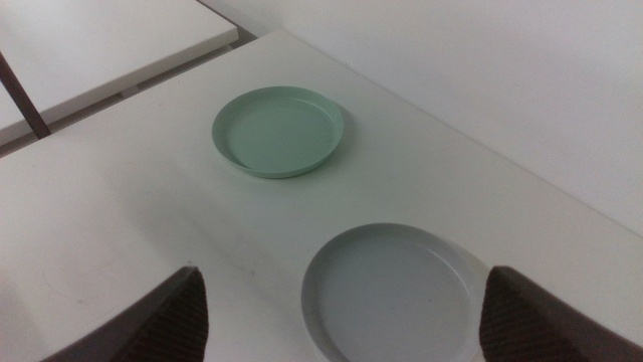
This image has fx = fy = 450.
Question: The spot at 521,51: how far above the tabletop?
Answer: 163 mm

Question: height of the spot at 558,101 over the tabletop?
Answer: 126 mm

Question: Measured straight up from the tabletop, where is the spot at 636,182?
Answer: 78 mm

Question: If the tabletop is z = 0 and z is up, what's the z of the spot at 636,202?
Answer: 54 mm

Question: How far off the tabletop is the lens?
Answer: 439 mm

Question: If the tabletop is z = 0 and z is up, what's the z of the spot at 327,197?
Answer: 0 mm

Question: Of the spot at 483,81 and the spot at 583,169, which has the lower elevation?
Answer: the spot at 583,169

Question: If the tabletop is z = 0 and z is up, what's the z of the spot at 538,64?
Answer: 158 mm

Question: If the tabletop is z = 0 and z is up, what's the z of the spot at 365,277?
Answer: 0 mm

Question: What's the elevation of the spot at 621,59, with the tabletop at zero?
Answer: 201 mm

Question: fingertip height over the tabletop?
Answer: 331 mm

